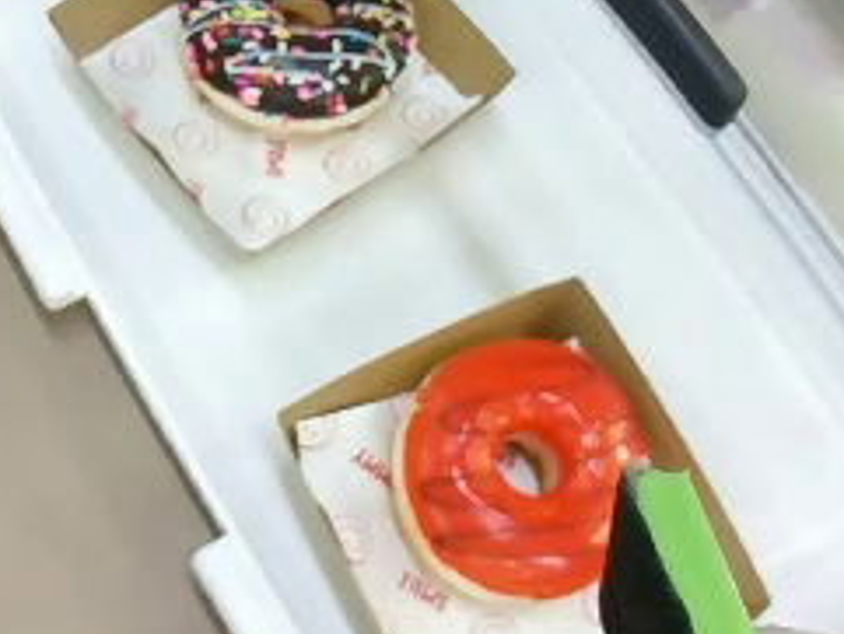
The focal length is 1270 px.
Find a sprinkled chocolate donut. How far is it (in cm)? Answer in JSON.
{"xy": [292, 8], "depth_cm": 49.5}
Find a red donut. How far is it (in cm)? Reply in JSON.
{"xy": [520, 401], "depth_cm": 42.0}
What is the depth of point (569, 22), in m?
0.553
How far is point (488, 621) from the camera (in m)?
0.412
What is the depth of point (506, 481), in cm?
40.9
